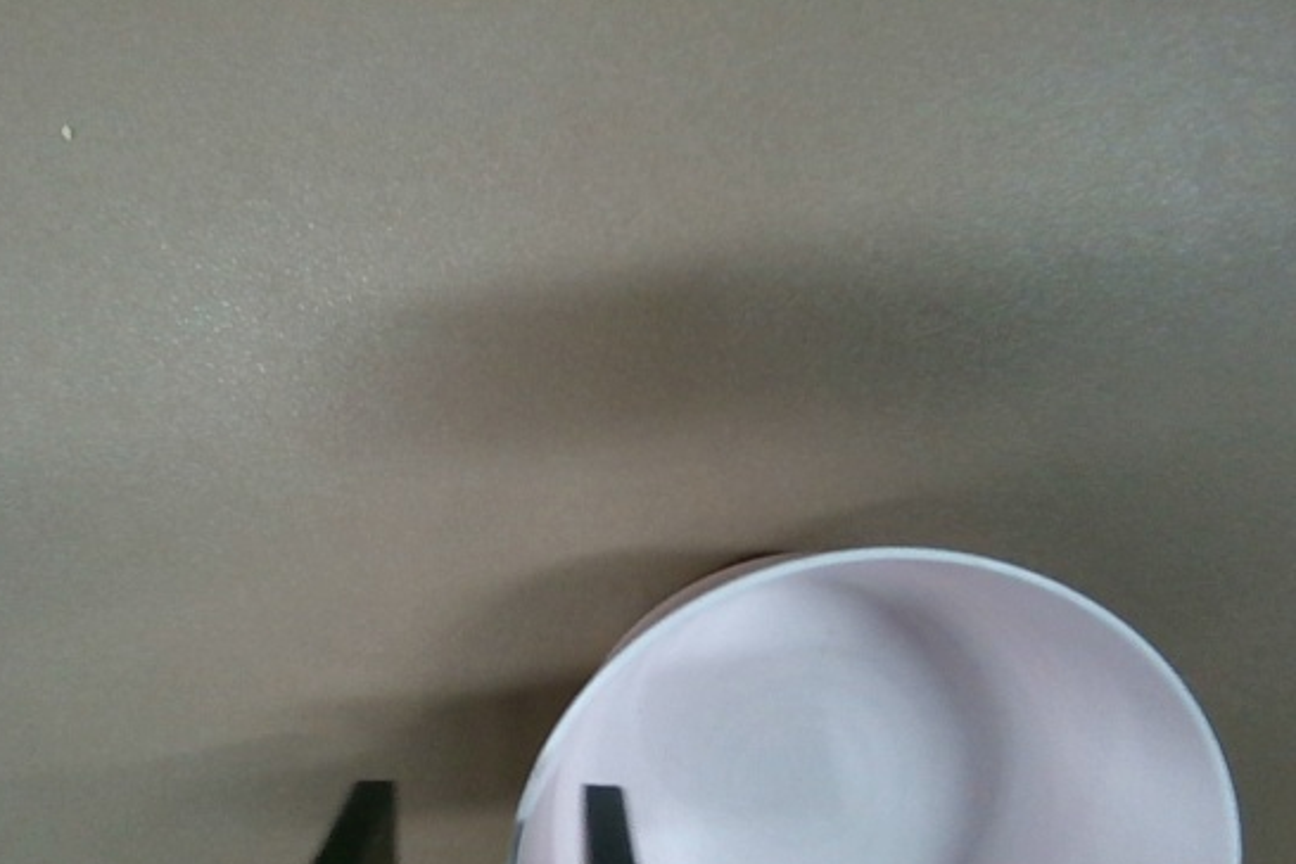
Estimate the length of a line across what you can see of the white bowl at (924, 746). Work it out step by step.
Actual size ≈ 11.7 cm
Edge pixels: (526, 790), (1237, 829)
Apparent size = √((1237 − 526)² + (829 − 790)²) = 712 px
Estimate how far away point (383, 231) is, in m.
0.169
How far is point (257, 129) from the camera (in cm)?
16.5
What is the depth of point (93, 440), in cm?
17.6
